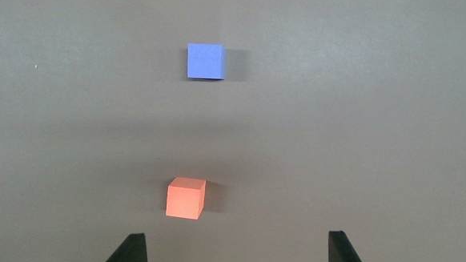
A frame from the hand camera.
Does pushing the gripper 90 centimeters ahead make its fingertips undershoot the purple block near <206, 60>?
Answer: No
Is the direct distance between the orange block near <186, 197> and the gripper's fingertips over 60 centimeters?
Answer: No
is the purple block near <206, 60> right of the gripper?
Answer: No
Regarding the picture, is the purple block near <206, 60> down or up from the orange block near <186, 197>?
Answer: Up
